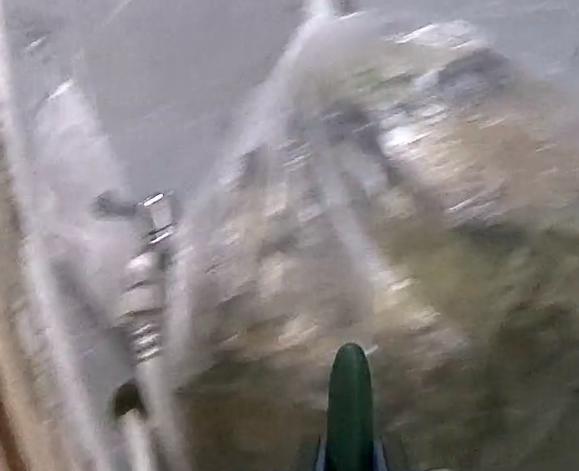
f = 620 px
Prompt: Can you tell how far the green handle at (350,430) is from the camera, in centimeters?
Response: 11.9 cm

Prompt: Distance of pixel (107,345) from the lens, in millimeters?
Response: 566 mm

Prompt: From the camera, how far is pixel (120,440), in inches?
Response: 21.4 in

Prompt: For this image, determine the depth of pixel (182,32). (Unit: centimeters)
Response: 51.0 cm

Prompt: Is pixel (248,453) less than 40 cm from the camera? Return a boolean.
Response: True

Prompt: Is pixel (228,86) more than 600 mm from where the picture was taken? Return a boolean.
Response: False

